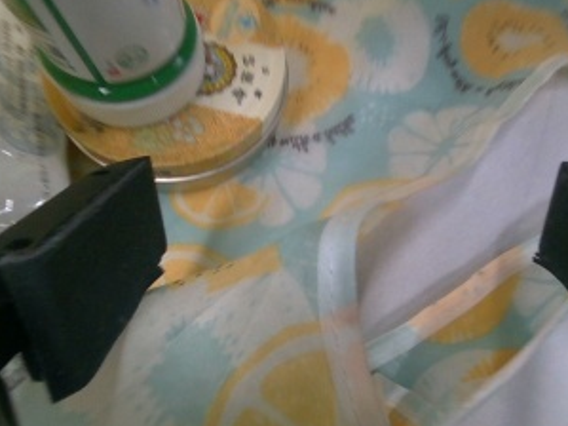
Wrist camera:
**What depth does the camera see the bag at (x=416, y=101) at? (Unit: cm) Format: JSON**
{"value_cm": 14.9}

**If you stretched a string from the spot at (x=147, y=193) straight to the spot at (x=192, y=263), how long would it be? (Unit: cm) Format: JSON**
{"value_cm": 5.3}

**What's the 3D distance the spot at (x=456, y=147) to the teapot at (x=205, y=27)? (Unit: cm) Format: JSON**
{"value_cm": null}

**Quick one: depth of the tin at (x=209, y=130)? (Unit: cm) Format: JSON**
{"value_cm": 12.1}

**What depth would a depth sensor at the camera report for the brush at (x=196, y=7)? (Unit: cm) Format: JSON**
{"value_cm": null}

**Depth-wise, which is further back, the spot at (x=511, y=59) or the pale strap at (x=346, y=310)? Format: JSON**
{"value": "spot at (x=511, y=59)"}

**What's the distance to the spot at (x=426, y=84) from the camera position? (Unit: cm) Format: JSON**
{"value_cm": 15.2}

